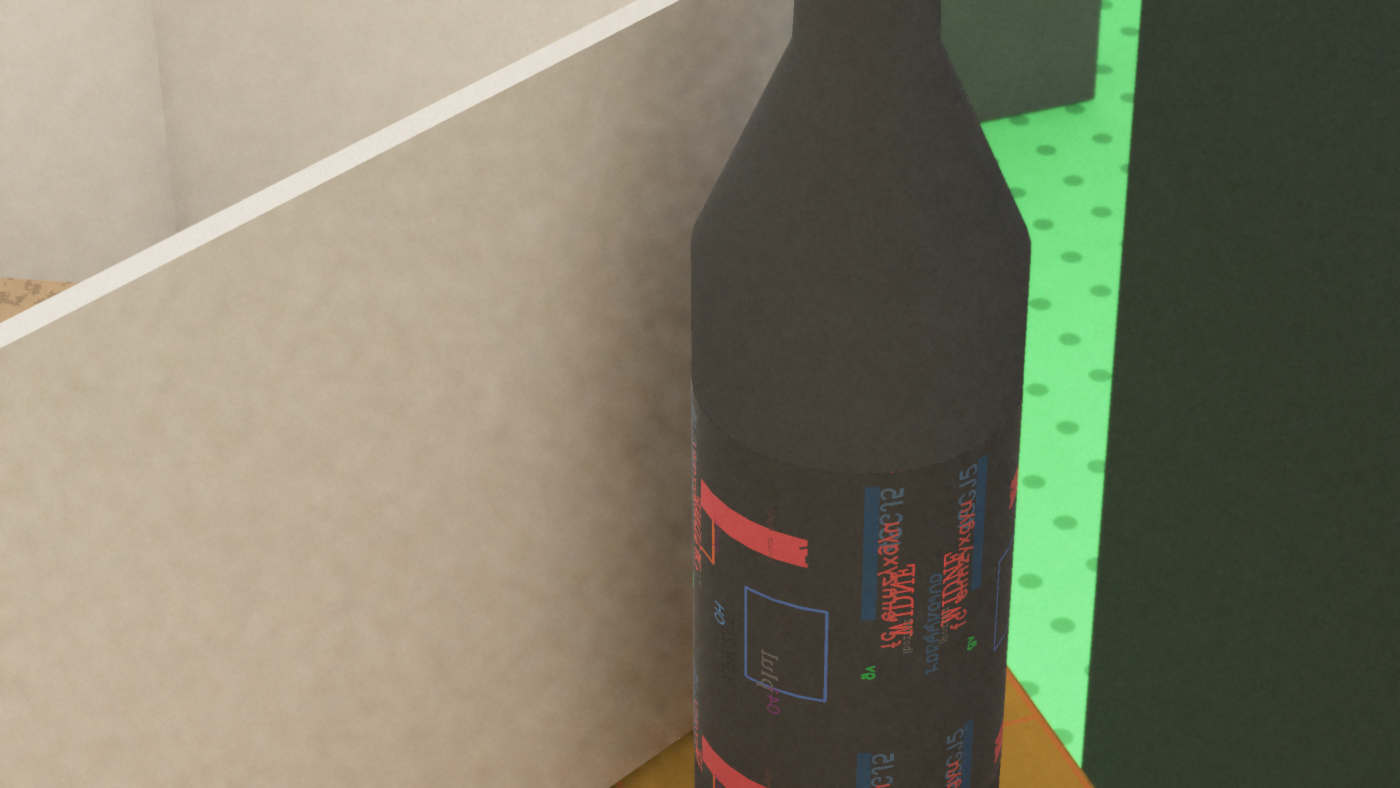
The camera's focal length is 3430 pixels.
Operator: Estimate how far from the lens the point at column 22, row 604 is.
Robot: 70.1 centimeters
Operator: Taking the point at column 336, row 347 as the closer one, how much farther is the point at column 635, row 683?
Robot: 13.9 centimeters
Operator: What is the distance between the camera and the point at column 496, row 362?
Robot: 78.5 centimeters
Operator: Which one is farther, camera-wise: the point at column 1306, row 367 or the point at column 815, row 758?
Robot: The point at column 1306, row 367
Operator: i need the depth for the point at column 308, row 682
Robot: 78.1 centimeters
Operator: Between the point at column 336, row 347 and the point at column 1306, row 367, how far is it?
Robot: 66.9 centimeters
